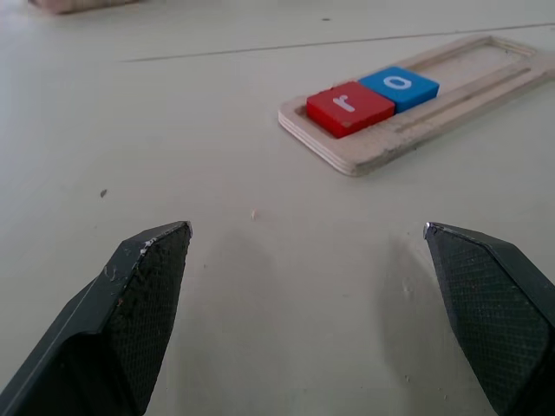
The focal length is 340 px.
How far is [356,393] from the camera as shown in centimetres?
8.1

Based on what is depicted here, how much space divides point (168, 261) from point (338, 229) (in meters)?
0.058

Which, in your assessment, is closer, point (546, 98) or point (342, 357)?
point (342, 357)

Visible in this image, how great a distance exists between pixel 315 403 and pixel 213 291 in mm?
40

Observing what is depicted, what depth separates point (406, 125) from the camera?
0.147 m

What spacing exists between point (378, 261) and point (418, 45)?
0.160m

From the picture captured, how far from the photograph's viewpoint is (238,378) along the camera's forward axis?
0.273 ft

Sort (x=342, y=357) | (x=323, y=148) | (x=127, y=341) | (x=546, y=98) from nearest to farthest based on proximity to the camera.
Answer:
1. (x=127, y=341)
2. (x=342, y=357)
3. (x=323, y=148)
4. (x=546, y=98)

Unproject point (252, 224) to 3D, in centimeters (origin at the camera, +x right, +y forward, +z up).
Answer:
(-0.8, 11.9, -0.5)

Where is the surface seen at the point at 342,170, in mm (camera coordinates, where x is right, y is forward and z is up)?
(26, 136, 16)

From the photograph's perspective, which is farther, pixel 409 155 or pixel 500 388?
pixel 409 155

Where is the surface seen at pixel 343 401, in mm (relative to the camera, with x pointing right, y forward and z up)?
(16, 80, -45)

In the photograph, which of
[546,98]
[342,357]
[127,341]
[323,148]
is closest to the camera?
[127,341]

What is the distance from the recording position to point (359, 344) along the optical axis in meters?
0.089

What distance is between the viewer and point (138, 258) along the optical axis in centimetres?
6.9

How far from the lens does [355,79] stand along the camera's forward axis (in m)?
0.180

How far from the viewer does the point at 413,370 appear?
0.273ft

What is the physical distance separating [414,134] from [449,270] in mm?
72

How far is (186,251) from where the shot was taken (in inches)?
3.98

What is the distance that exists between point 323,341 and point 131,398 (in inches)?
1.88

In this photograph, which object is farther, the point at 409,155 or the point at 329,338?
the point at 409,155

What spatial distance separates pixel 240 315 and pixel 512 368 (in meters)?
0.063

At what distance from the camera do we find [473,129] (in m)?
0.153
